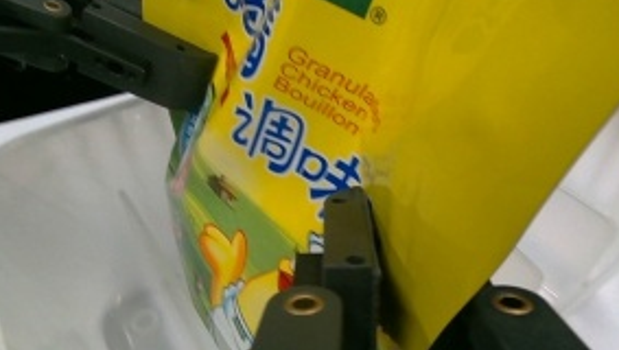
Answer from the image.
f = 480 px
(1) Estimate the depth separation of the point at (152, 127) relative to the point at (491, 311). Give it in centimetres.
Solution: 14.3 cm
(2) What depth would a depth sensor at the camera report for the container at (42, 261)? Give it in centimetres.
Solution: 18.9 cm
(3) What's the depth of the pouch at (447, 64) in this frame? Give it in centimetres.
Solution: 6.2 cm
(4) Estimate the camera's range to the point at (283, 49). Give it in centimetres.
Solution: 10.7 cm
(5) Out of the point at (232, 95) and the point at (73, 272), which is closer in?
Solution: the point at (232, 95)
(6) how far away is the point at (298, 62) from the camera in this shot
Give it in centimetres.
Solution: 10.5 cm
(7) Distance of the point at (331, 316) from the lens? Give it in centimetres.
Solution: 6.1 cm
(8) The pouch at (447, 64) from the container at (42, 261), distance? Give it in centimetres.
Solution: 18.2 cm
